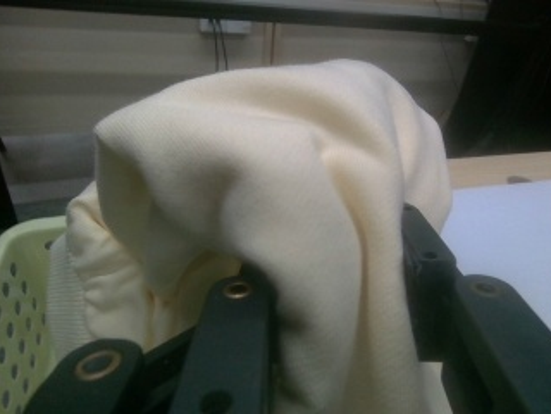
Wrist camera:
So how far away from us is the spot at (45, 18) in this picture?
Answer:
Looks like 1.121 m.
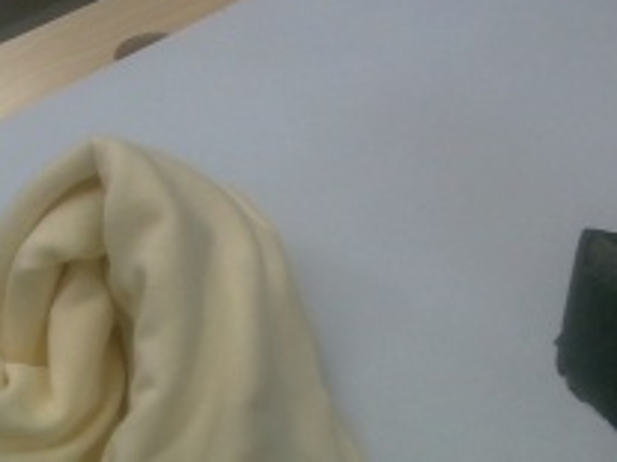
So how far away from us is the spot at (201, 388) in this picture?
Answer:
Looks like 0.160 m.
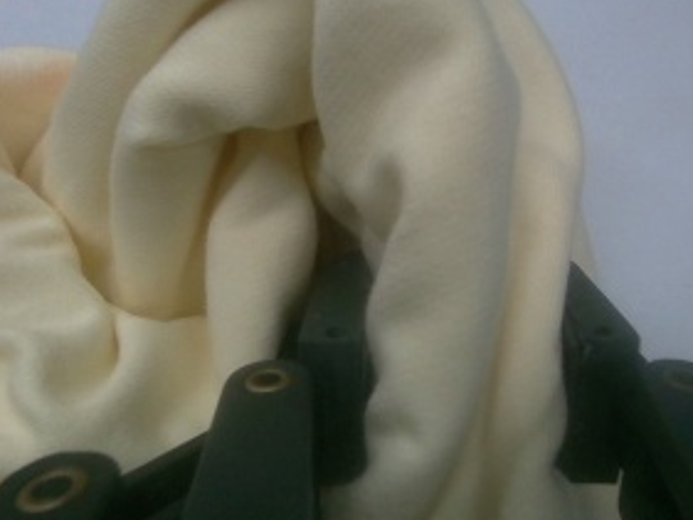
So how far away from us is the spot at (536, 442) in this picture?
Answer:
Looks like 0.075 m.
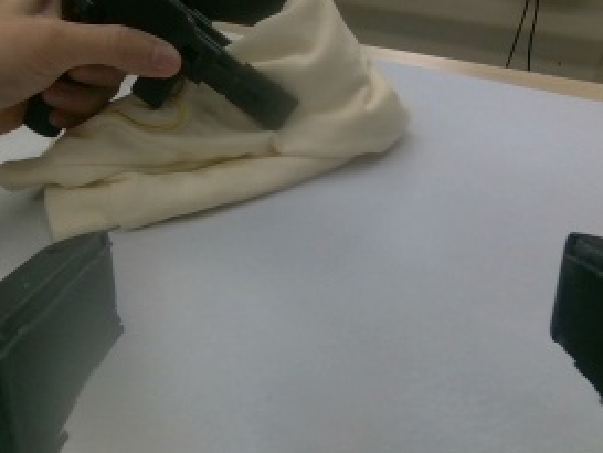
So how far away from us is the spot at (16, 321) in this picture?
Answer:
Looks like 0.059 m.
